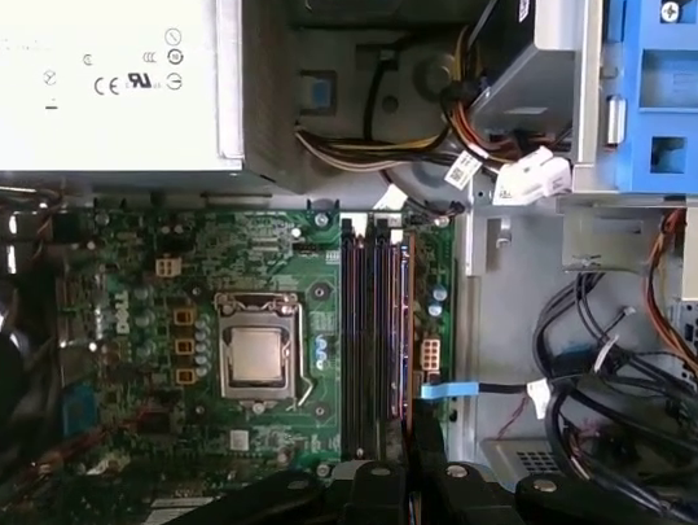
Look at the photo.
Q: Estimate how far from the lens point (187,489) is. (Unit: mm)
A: ~284 millimetres
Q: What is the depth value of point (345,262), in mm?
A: ~304 millimetres
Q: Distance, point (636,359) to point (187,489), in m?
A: ~0.265 metres
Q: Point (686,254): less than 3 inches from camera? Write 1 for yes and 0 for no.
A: 0
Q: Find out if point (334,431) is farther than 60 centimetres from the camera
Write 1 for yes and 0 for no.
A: 0
